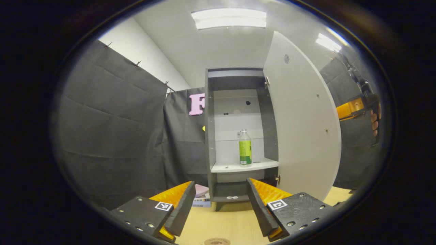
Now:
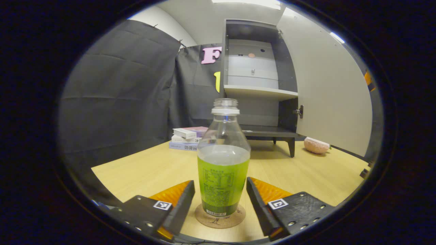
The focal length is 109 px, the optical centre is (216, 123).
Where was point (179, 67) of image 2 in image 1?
[168, 119]
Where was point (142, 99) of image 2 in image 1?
[138, 157]
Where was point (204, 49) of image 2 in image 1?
[191, 95]
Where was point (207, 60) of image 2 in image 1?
[194, 110]
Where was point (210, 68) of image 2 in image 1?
[198, 120]
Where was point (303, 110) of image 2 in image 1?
[280, 177]
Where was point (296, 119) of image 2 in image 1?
[277, 183]
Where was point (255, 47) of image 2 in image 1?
[241, 99]
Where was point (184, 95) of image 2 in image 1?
[176, 150]
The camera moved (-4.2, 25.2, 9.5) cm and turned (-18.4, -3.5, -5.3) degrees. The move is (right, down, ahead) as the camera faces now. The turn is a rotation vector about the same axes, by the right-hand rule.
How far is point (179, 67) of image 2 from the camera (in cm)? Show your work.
In image 1: (168, 119)
Lens distortion: too large to triangulate
Depth by eye ≈ 102.0 cm
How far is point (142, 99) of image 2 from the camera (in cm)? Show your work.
In image 1: (138, 157)
Lens distortion: too large to triangulate
Depth by eye ≈ 73.5 cm
